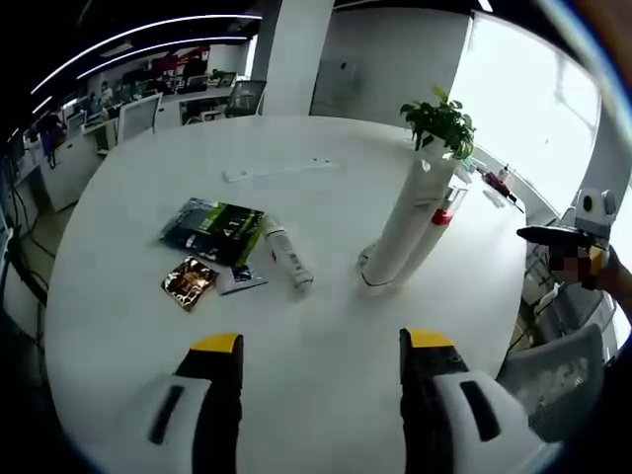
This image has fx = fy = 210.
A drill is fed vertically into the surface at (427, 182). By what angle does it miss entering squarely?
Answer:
81 deg
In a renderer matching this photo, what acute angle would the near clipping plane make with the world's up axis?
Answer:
43 deg
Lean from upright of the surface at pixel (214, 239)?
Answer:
89 deg
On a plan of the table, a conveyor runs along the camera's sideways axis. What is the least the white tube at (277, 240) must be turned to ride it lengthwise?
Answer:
60 deg
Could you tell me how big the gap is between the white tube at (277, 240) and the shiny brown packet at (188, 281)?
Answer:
0.075 metres
